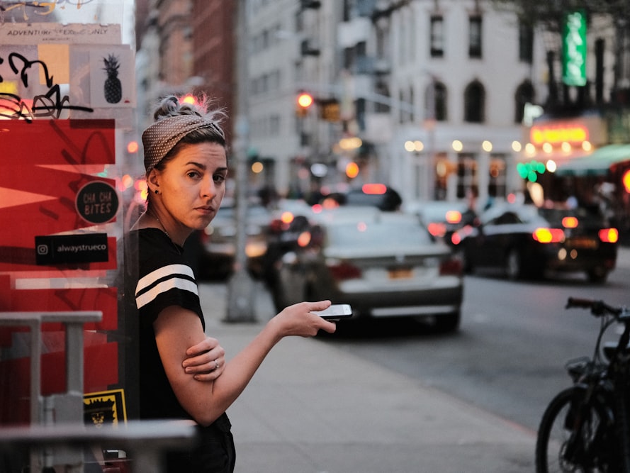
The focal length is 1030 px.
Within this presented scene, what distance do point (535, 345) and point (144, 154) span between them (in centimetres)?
1033

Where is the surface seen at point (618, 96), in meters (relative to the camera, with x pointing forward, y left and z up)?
(35.32, -10.37, 4.80)

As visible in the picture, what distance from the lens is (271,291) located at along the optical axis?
67.7ft

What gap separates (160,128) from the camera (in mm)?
2761

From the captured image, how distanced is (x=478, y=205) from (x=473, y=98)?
23.5 feet

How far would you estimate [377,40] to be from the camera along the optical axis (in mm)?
63495

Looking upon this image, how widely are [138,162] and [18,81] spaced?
16.4 inches

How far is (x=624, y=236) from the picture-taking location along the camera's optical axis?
2370 centimetres

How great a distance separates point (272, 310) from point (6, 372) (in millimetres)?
14756

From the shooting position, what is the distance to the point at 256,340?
8.79 feet

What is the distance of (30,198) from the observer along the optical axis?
256cm

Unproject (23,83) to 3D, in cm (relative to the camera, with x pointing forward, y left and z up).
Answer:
(259, 73, 38)

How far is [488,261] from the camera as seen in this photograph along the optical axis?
23.0m

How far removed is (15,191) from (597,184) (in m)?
35.1

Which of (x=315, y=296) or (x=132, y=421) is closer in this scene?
(x=132, y=421)

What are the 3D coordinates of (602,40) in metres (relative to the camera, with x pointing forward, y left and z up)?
(36.60, -10.19, 6.95)

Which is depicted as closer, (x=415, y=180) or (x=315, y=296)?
(x=315, y=296)

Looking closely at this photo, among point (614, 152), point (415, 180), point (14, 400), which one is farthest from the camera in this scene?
point (415, 180)

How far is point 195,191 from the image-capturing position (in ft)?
8.97

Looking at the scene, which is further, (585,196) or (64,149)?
(585,196)

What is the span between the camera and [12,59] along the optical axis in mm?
2593

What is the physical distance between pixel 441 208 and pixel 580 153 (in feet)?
25.4

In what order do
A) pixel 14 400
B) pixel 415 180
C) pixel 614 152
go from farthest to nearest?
pixel 415 180 > pixel 614 152 > pixel 14 400
